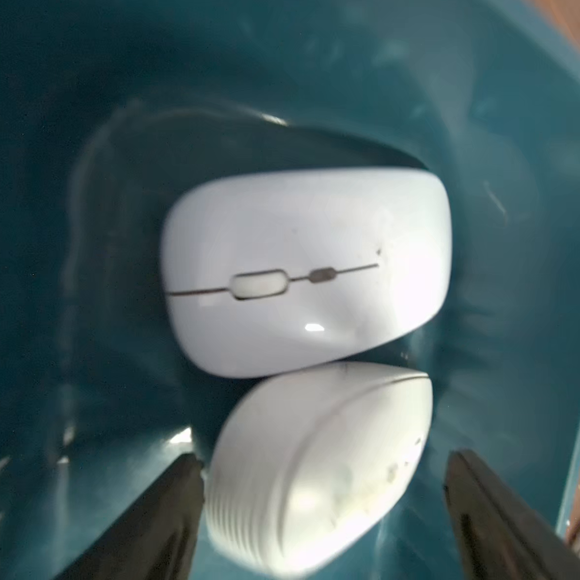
Is the rounded white mouse near (318, 464) positioned less than 2 centimetres from the arm's fingertips?
=> Yes.
Distance between end-effector fingertips and the flat white mouse near (303, 272)?
=> 5.3 centimetres.
